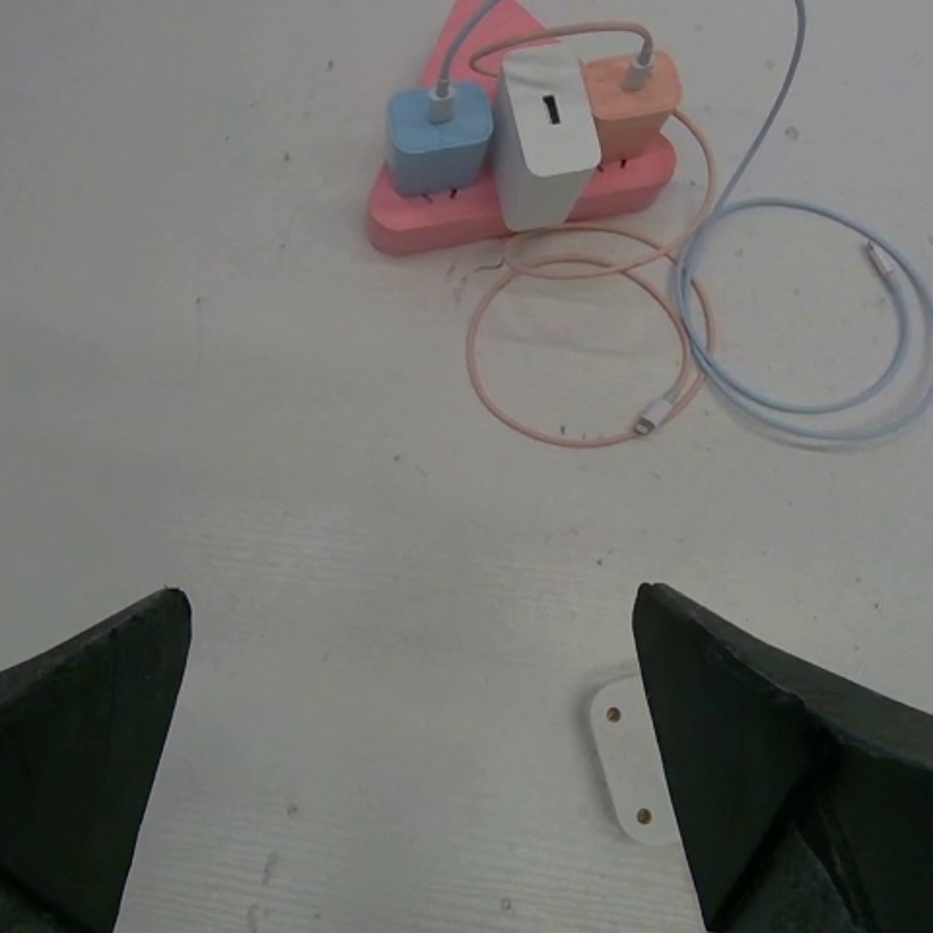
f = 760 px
<question>Which way must the camera pan, left or right, for the orange charger to leave the frame without ever passing the middle?</question>
<answer>left</answer>
<question>After spinning the image half a turn, is the orange charger on the right-hand side?</question>
<answer>no</answer>
